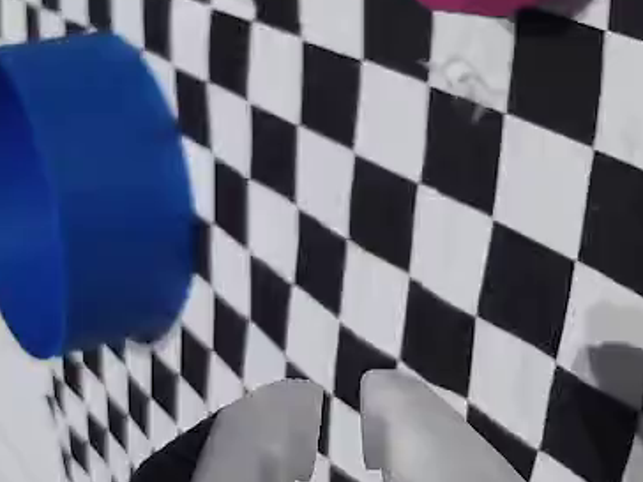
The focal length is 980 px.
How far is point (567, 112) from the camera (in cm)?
15.2
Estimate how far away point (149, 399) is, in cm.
32.9
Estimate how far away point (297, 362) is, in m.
0.237
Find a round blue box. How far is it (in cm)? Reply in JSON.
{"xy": [71, 145], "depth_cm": 25.3}
